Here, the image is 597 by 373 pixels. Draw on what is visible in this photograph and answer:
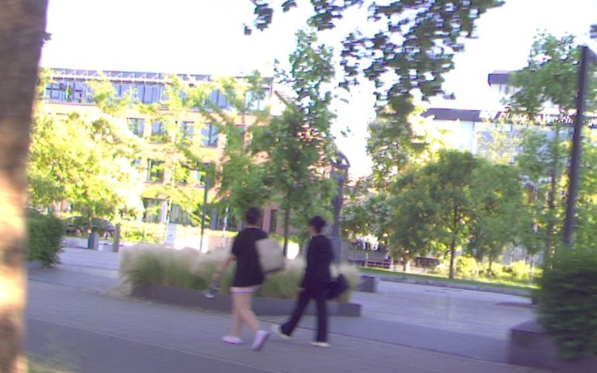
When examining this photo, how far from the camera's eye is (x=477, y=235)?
1209 inches

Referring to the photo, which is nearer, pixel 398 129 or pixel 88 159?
pixel 398 129

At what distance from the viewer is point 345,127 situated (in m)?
21.0

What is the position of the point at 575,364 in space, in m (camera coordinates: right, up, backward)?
(3.32, -2.04, -8.64)

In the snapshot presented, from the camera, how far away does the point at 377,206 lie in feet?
118

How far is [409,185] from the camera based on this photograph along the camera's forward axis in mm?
33238

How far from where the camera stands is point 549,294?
8.91 metres

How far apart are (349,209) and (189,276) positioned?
1003 inches

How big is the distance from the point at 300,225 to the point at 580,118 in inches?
442

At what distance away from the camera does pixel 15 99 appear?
4.69 metres

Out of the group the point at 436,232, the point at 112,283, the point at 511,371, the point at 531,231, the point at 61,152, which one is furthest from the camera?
the point at 61,152

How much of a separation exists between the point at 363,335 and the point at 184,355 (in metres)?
3.80

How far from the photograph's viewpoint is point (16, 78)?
4710 mm

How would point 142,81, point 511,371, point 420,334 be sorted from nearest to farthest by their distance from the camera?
point 511,371 → point 420,334 → point 142,81

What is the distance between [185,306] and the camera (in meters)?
13.1

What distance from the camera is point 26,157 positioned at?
4.76m

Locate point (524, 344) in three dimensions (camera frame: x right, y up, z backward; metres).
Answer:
(2.81, -1.88, -9.08)

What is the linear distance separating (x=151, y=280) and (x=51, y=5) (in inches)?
361

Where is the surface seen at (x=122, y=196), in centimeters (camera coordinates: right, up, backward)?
(-939, -70, -4414)

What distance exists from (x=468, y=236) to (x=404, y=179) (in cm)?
388

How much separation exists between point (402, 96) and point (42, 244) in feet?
35.3

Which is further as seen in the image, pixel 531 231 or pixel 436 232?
pixel 436 232

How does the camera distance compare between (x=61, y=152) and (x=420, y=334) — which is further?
(x=61, y=152)
